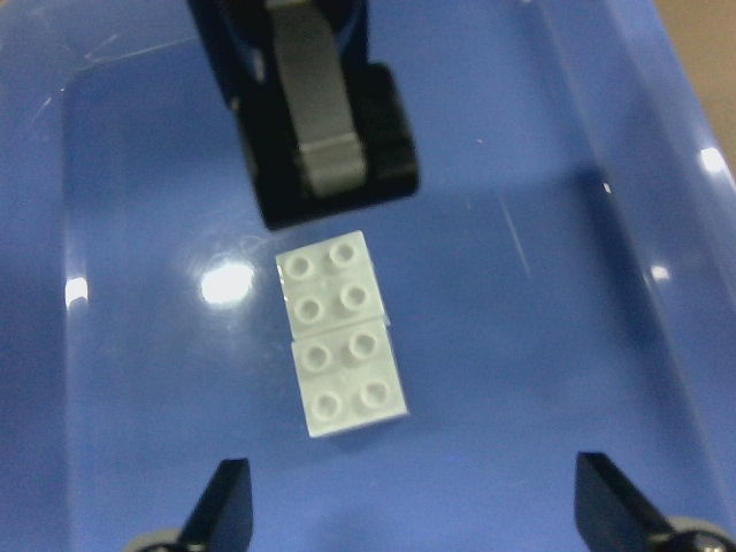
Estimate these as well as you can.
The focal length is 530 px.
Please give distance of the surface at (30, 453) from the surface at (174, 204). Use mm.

105 millimetres

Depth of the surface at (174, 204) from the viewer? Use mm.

220 millimetres

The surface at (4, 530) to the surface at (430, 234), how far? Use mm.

176 millimetres

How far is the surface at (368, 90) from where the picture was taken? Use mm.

87 millimetres

